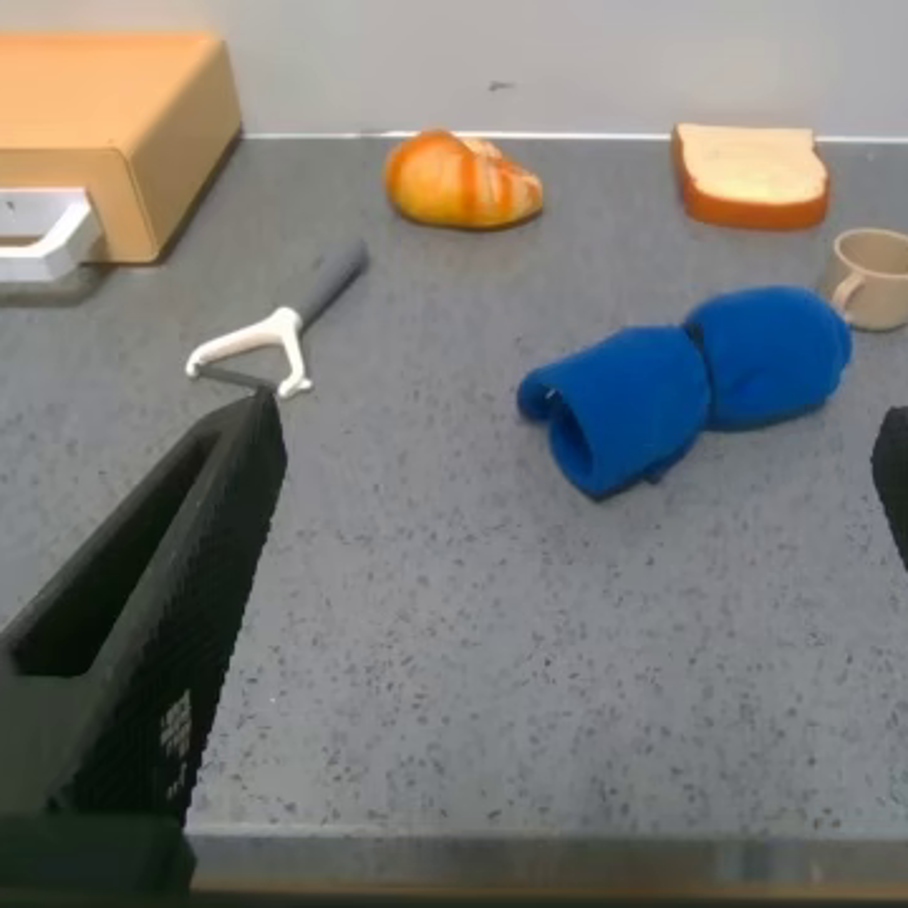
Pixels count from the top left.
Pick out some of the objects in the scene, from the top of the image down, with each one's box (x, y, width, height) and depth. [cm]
1. bread slice: [671, 124, 159, 106], 57.0 cm
2. vegetable peeler: [187, 240, 181, 159], 49.3 cm
3. rolled blue towel: [684, 285, 169, 144], 38.3 cm
4. rolled blue towel: [517, 325, 194, 172], 35.1 cm

